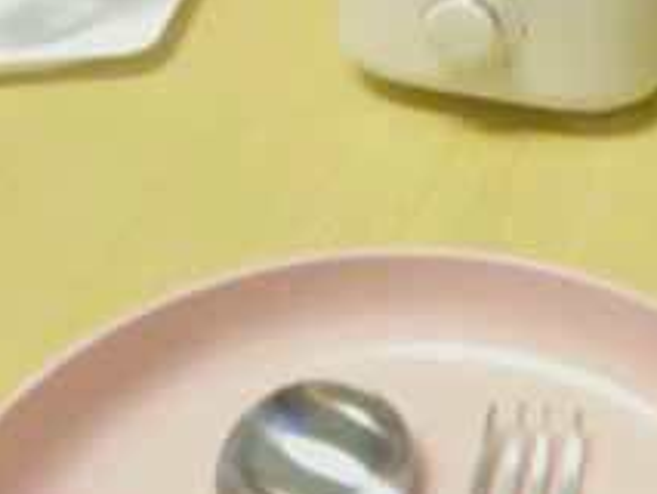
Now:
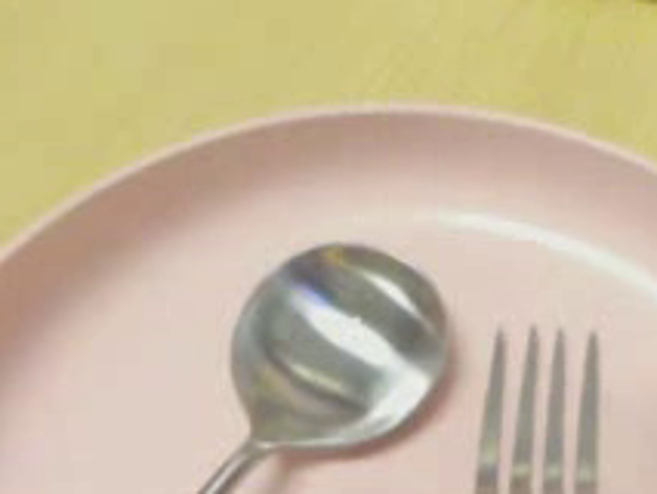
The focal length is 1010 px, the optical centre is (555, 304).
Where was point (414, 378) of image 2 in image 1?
[386, 491]
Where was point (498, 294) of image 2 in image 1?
[455, 410]
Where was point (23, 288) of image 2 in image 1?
[18, 441]
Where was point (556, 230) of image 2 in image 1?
[502, 347]
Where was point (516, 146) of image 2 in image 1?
[453, 274]
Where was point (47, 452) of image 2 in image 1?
out of view
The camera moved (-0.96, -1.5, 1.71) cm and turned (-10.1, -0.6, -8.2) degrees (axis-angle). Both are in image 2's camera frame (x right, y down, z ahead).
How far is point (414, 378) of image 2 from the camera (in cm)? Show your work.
Same point in image 1: (386, 491)
Lens distortion: too large to triangulate
Depth by eye ≈ 21.6 cm
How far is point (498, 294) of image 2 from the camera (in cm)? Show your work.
Same point in image 1: (455, 410)
Lens distortion: too large to triangulate
Depth by eye ≈ 23.8 cm
